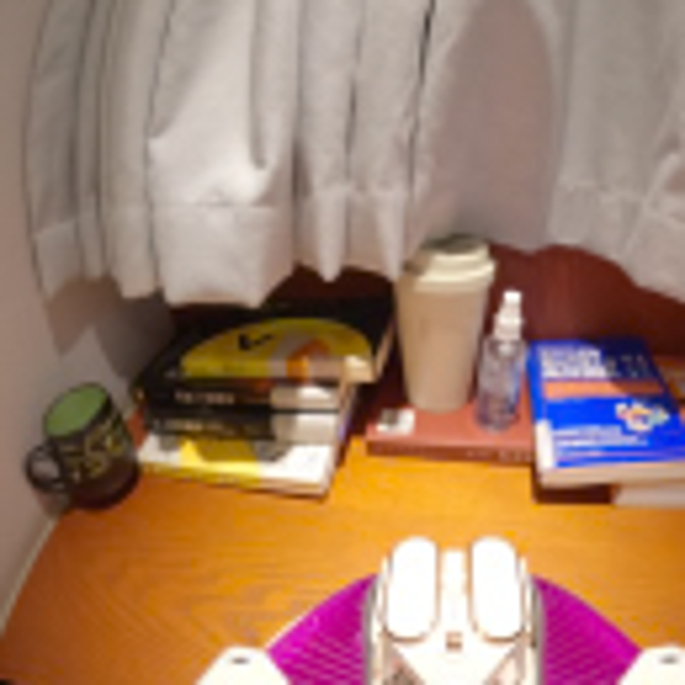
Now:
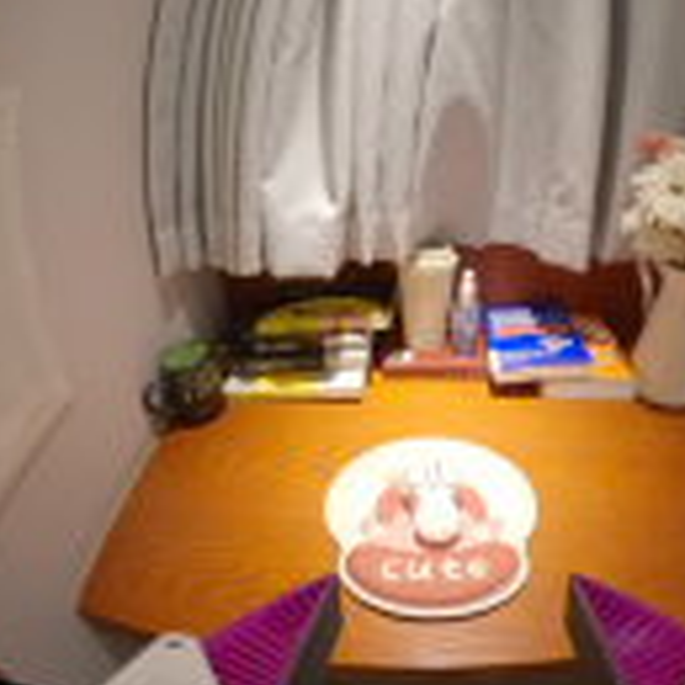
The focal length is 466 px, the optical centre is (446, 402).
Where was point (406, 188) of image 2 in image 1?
[401, 140]
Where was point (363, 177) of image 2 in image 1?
[319, 121]
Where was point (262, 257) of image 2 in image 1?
[153, 266]
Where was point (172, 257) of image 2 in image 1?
[62, 264]
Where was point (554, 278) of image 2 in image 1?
[643, 306]
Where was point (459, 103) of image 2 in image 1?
[504, 0]
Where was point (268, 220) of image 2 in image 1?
[156, 203]
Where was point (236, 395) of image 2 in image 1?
[151, 466]
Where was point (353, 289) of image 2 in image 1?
[334, 305]
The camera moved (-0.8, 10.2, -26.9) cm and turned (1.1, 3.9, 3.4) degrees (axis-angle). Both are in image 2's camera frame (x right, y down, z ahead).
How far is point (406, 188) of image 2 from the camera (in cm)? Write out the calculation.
In image 1: (401, 140)
Lens distortion: too large to triangulate
Depth ~ 54.8 cm
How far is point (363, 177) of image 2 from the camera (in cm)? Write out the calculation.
In image 1: (319, 121)
Lens distortion: too large to triangulate
Depth ~ 52.2 cm
